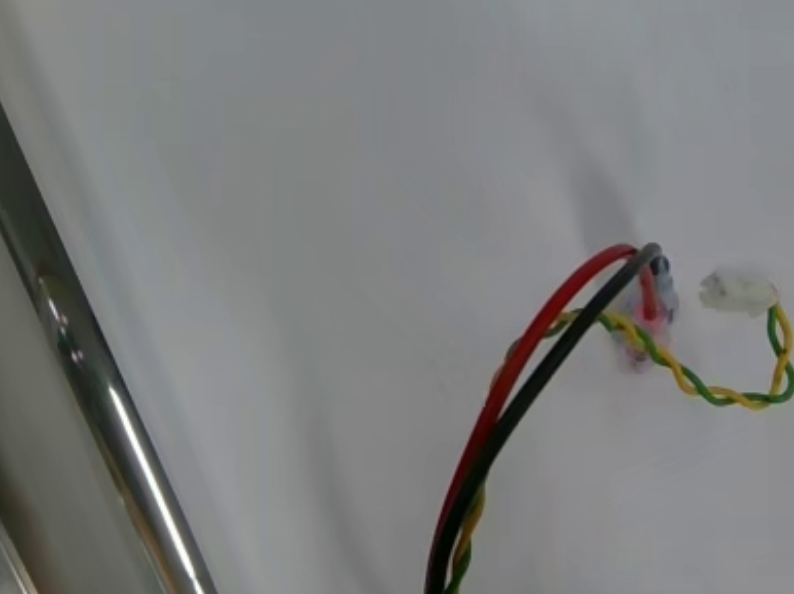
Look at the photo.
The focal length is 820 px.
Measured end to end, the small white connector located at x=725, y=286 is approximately 0.013m.
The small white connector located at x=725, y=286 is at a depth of 0.142m.
